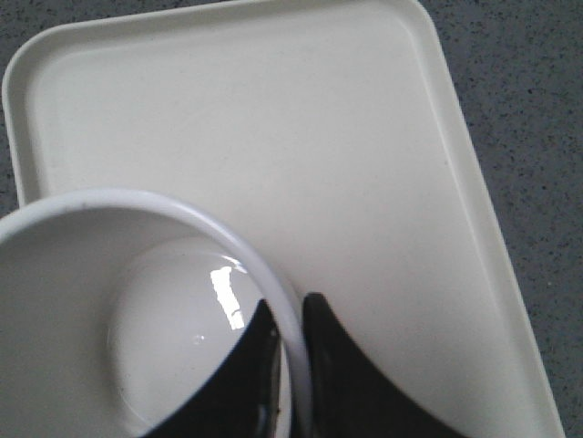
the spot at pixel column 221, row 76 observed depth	23.5 centimeters
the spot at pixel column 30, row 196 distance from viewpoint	21.0 centimeters
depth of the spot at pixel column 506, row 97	25.7 centimeters
